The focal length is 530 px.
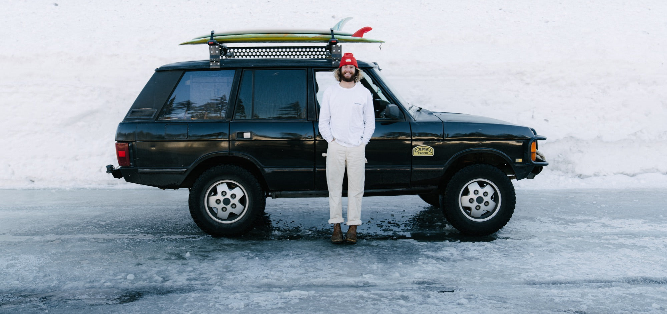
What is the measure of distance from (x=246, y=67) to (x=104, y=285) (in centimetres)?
260

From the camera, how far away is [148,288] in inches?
165

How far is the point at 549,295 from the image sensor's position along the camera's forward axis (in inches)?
158

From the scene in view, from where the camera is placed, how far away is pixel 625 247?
17.3 feet

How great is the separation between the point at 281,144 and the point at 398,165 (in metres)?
1.24

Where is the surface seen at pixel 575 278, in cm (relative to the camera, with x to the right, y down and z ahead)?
(199, 99, 438)

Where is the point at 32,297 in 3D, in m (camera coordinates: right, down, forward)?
(-2.28, 1.06, 4.03)

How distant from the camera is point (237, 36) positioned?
5.79 meters

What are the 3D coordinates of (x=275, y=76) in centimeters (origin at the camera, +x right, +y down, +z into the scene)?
(-62, -86, 570)

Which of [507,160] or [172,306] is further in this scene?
[507,160]

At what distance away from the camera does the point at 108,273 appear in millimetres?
4551

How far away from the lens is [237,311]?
3.71 metres

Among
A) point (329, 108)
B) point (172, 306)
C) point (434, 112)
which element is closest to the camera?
point (172, 306)

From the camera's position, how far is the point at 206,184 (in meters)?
5.58

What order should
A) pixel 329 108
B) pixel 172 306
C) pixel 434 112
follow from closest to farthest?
1. pixel 172 306
2. pixel 329 108
3. pixel 434 112

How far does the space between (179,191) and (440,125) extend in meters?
4.72

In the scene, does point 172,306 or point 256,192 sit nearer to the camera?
point 172,306

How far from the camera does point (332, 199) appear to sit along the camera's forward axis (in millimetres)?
5469

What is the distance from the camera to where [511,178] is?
5926 mm

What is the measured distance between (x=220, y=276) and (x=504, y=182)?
3.11 metres

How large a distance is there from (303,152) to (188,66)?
5.06 feet

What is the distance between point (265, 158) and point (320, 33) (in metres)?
1.49

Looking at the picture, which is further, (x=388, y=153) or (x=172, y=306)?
(x=388, y=153)
